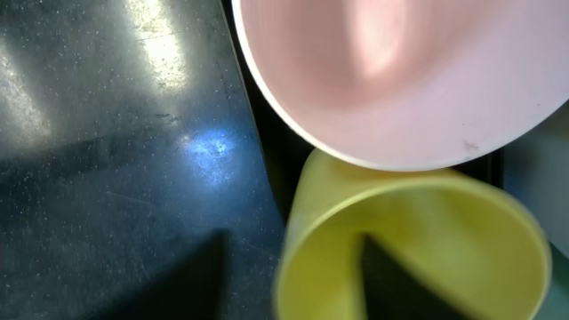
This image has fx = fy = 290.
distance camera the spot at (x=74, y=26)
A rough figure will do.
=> Roughly 15 cm.
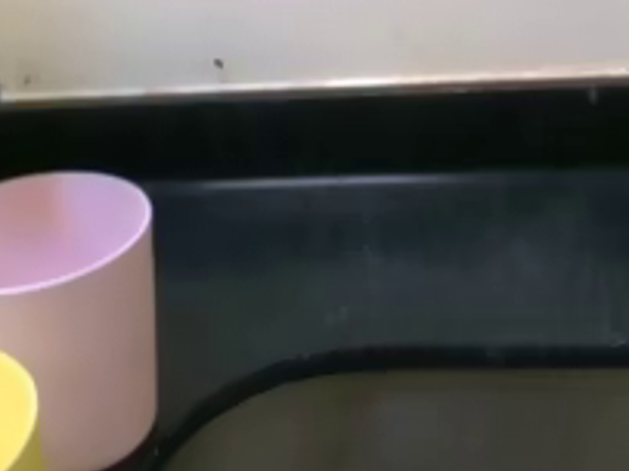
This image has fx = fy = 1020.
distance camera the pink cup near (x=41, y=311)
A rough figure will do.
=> Roughly 31 cm.
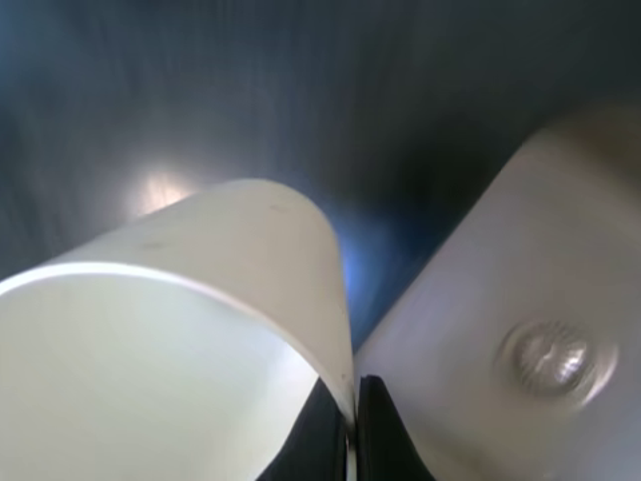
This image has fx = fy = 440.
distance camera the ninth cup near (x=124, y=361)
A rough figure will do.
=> Roughly 14 cm.
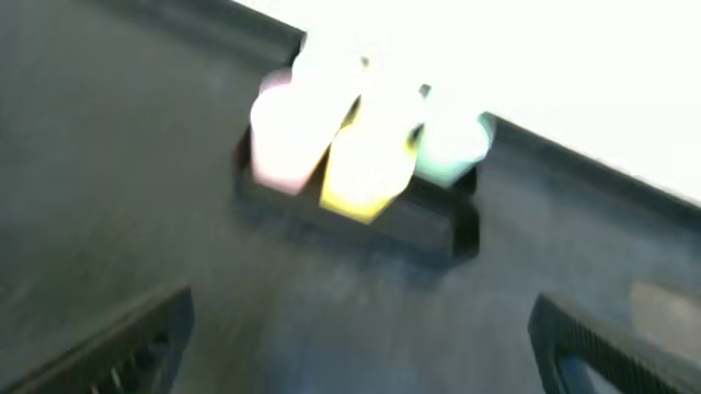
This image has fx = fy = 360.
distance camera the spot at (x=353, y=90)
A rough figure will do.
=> Roughly 42 cm.
